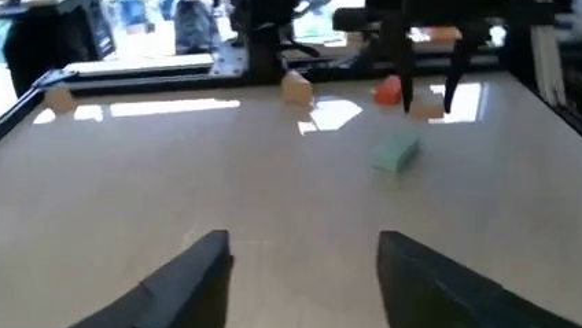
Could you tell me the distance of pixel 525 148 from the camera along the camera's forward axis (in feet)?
1.65

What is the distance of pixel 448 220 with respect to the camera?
1.335 ft

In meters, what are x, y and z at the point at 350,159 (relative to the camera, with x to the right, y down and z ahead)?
(0.064, -0.004, 0.498)

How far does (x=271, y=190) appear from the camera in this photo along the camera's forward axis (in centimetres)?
45.6

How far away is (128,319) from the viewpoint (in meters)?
0.06

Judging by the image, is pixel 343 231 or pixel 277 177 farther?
pixel 277 177

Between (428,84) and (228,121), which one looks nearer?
(228,121)

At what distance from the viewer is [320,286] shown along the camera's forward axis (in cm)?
34.7

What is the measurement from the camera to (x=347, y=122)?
22.47 inches

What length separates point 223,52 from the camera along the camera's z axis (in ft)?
2.51

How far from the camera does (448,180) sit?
0.46 m

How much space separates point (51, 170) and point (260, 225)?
27.9 cm

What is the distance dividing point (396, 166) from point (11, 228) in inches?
15.61

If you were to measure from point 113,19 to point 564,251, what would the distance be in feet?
8.88

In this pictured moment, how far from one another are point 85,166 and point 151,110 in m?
0.15

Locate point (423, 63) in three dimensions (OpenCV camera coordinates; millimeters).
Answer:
(195, -149, 686)

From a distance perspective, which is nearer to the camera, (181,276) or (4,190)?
(181,276)

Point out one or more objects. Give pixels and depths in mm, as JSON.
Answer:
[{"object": "red block", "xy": [389, 92], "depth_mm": 606}, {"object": "teal block", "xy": [398, 154], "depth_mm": 485}, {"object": "tan block", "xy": [297, 89], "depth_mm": 619}]
